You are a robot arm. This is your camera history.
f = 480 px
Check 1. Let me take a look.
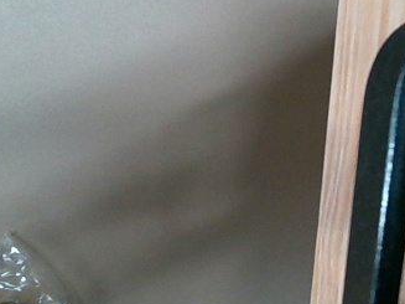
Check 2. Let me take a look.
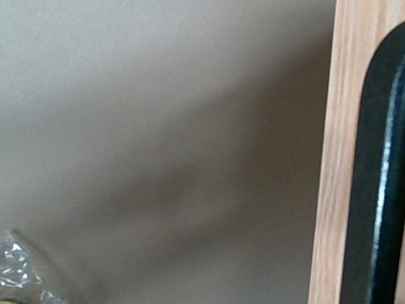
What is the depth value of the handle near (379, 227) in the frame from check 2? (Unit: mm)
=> Roughly 88mm.
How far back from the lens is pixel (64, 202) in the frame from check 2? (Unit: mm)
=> The depth is 340mm.
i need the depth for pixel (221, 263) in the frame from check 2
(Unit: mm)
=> 377mm, roughly.
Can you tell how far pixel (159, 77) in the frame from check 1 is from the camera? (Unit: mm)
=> Maybe 331mm.
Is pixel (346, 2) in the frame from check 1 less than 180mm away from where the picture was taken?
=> yes
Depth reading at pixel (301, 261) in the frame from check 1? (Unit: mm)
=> I'd estimate 388mm.
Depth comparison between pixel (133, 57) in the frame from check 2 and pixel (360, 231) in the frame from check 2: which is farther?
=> Pixel (133, 57) in the frame from check 2, I'd say.
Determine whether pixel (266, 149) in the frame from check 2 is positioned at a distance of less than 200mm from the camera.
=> no
